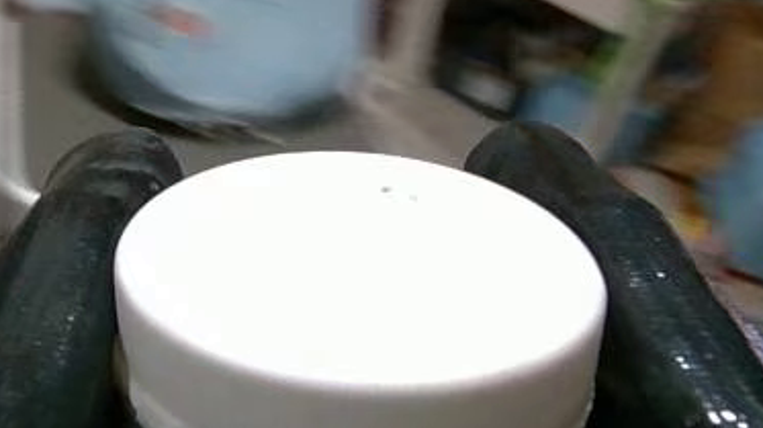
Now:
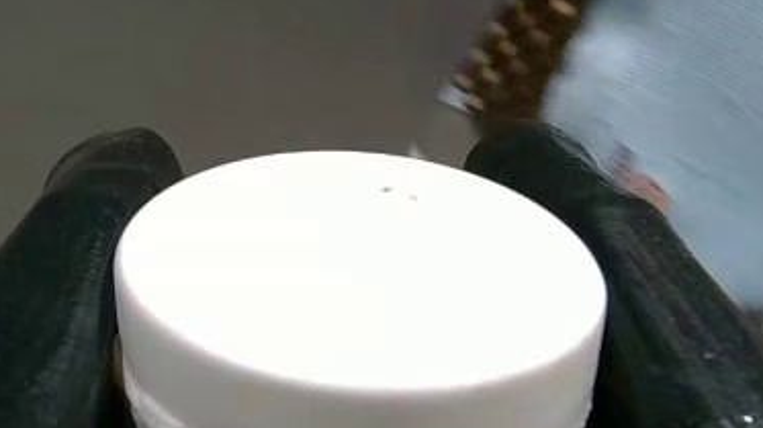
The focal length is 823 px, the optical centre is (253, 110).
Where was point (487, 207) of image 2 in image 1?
on the gripper
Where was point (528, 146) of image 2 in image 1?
on the gripper
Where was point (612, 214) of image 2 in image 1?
on the gripper
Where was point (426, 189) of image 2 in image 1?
on the gripper
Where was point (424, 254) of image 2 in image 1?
on the gripper
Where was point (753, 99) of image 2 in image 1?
out of view
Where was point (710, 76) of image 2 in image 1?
out of view
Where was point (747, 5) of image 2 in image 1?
out of view
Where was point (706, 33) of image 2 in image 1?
out of view
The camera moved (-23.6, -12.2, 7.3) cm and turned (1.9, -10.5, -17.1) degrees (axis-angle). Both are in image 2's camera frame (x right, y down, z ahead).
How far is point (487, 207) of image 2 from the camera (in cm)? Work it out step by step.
Match in image 1: it moves with the camera, so can't triangulate
Depth by eye: about 7.1 cm
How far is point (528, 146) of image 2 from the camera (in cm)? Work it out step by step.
Match in image 1: it moves with the camera, so can't triangulate
Depth by eye: about 9.3 cm
